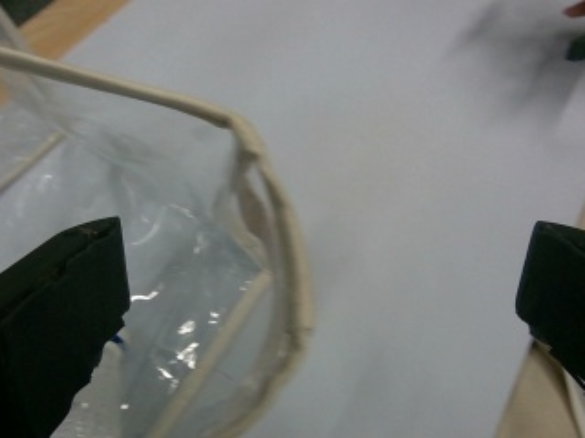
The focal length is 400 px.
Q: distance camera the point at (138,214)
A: About 32.9 centimeters.
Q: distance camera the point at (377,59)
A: About 41.3 centimeters.
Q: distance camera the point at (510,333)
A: About 30.3 centimeters.
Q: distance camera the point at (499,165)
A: About 36.4 centimeters.
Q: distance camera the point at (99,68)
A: About 39.5 centimeters.
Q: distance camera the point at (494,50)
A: About 42.3 centimeters.
